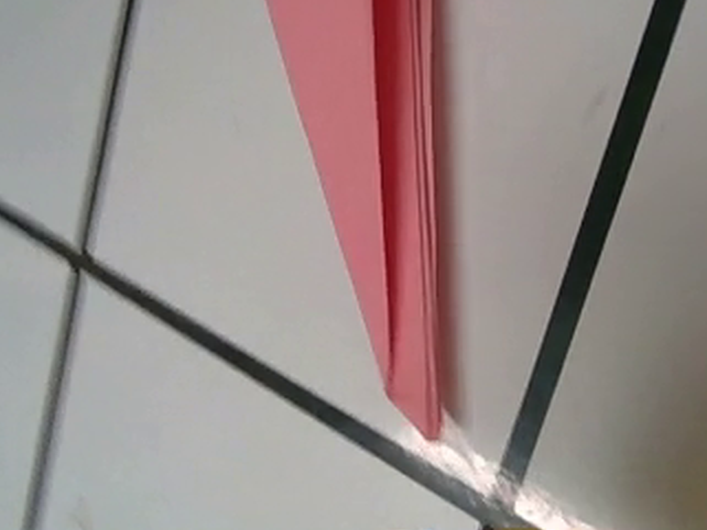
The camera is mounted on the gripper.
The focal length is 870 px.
Operator: I want to know how far the point at (188,427) is from the camera. I need it in centimeters.
Robot: 16.0
Operator: I want to know how far the point at (366,330) is from the camera. I need it in centimeters.
Robot: 13.3
Operator: I want to know how far the point at (190,203) is from the camera. I need it in centimeters.
Robot: 15.6
Operator: I want to know how far the point at (234,229) is from the camera. I need it in centimeters.
Robot: 15.0
Operator: I want to know how far the point at (412,249) is from the camera. I need it in centimeters.
Robot: 12.5
Operator: I want to know how far the point at (342,223) is from the camera. I need it in centimeters.
Robot: 13.5
Operator: In this picture, how far from the camera is the point at (487,40), in centimeters?
Robot: 11.7
